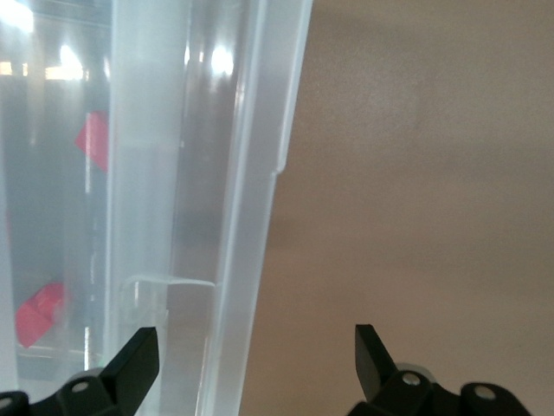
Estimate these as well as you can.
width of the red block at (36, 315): 3.0 cm
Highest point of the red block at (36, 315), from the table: 2.8 cm
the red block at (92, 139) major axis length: 3.8 cm
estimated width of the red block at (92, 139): 2.5 cm
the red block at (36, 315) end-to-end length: 5.8 cm
